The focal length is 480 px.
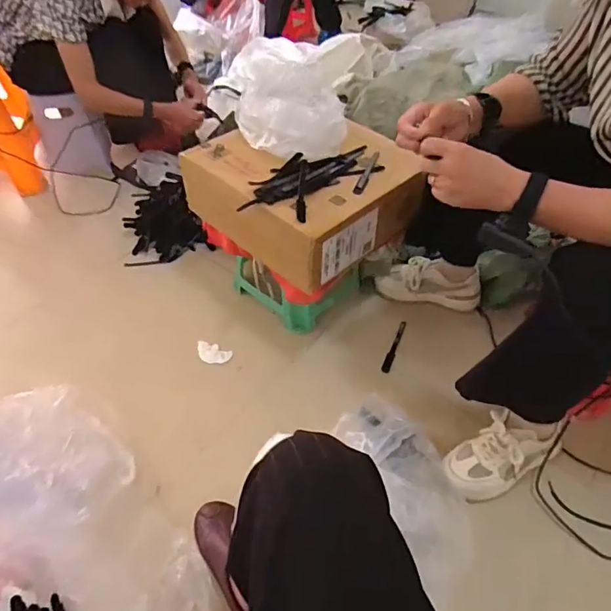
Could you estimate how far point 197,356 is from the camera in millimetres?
1081

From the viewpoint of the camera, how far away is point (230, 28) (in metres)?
1.973

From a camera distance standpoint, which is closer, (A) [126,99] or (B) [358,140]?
(B) [358,140]

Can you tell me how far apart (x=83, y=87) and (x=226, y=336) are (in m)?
0.833

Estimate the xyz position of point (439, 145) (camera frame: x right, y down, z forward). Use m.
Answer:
(0.171, -0.204, 0.608)

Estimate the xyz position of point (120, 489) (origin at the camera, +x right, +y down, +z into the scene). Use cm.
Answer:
(-33.0, 32.7, 84.7)

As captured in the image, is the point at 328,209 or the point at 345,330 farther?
the point at 345,330

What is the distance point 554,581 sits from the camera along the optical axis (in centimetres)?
77.2

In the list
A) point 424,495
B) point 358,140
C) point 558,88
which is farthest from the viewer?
point 358,140

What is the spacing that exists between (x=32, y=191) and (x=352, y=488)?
1.448 m

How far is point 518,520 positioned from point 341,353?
1.551ft

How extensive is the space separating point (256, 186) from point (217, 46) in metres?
1.528

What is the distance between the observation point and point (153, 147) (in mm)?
1555

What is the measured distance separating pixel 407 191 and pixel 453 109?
1.022 ft

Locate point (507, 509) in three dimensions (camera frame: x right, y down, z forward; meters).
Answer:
(0.349, 0.352, 0.820)

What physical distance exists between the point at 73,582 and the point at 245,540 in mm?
470

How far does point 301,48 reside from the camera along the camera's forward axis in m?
1.755

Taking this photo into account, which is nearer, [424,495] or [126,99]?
[424,495]

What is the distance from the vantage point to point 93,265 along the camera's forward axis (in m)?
1.255

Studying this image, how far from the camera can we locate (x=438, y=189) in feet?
2.092

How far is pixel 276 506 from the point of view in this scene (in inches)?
16.10

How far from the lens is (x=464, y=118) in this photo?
2.322 ft

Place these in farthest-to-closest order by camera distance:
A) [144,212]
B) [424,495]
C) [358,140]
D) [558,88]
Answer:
[144,212], [358,140], [558,88], [424,495]
